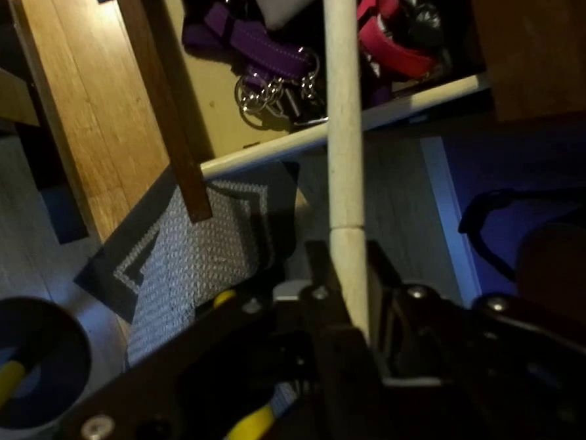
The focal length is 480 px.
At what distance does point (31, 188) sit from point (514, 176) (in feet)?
3.691

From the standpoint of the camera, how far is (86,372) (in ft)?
4.150

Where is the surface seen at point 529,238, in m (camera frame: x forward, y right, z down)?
(0.772, 0.362, 0.029)

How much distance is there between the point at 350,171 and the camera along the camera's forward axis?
0.159 metres

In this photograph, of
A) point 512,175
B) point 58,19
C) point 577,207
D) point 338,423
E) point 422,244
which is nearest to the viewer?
point 338,423

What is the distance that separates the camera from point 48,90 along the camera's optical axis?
1161mm

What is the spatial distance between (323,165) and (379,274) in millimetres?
1161

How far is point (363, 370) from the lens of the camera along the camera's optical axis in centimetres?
9.2

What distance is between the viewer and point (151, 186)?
1257 mm

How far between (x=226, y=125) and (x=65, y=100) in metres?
0.891

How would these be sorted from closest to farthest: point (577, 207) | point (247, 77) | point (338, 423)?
1. point (338, 423)
2. point (247, 77)
3. point (577, 207)

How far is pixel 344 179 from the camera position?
0.158m

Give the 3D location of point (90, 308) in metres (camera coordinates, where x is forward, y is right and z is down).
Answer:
(1.260, -0.546, 0.239)

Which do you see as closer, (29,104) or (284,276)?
(29,104)

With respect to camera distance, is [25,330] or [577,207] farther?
[25,330]

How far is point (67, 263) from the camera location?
48.68 inches

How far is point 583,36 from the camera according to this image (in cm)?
26.3

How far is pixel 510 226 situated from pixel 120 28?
1.028m

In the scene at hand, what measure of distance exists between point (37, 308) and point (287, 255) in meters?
0.677

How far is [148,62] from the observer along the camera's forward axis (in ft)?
0.987

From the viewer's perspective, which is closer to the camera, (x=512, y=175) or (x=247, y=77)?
(x=247, y=77)

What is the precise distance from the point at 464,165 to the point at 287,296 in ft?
3.603

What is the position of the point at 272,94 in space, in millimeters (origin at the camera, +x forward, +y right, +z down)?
(470, -21, -123)
